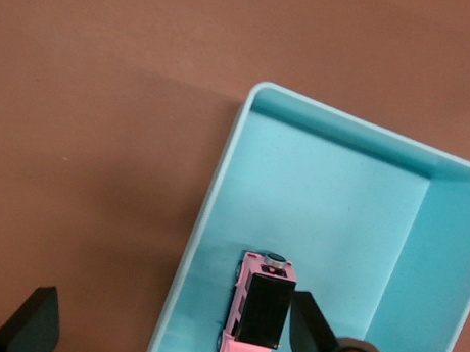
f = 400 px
To reach the bin seen at [210, 196], the hand has to go right.
The gripper's remaining advance to be level with the jeep seen at [259, 327] is 19.0 cm.
The side-to-side move that centers the gripper on the jeep seen at [259, 327] is 6.4 cm right.
